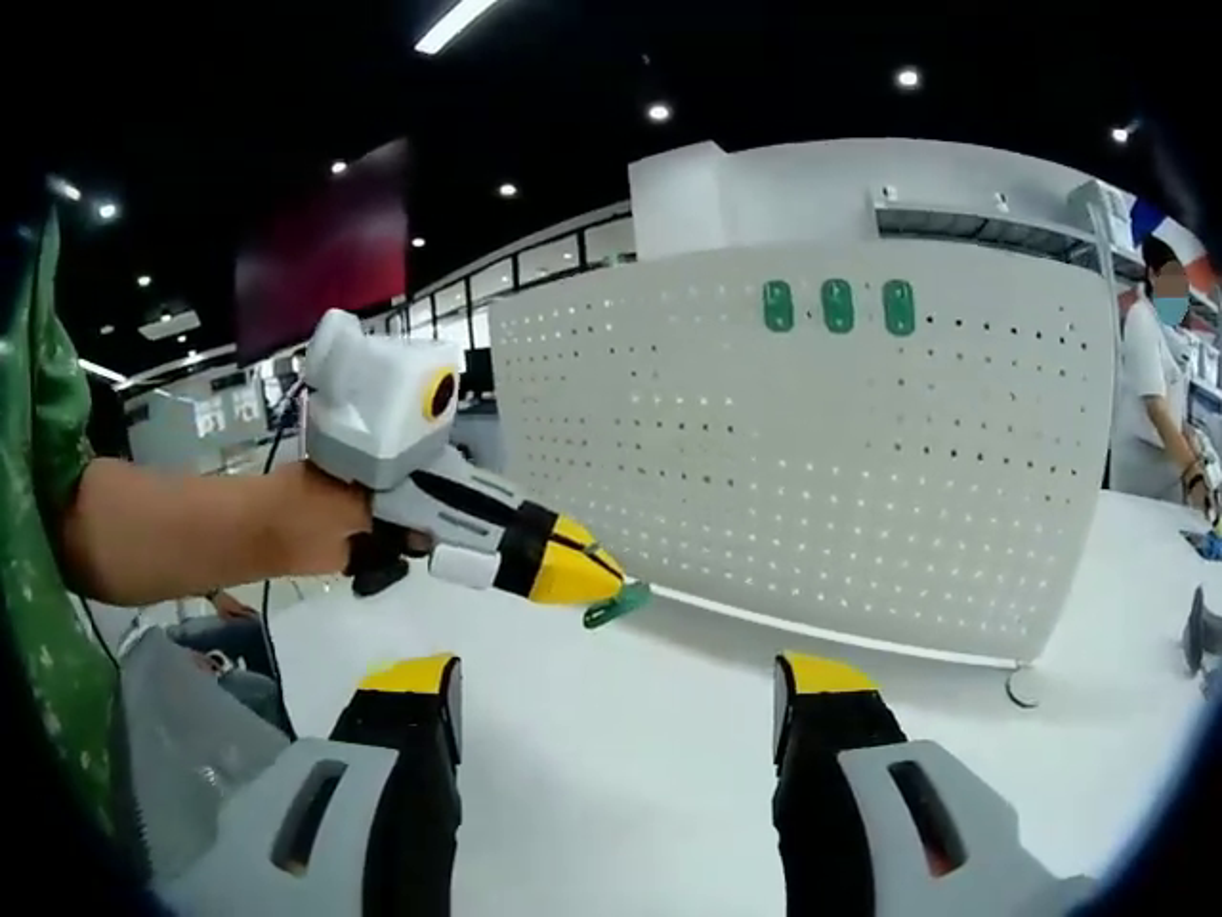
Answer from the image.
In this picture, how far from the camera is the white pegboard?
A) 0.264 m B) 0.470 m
A) 0.264 m
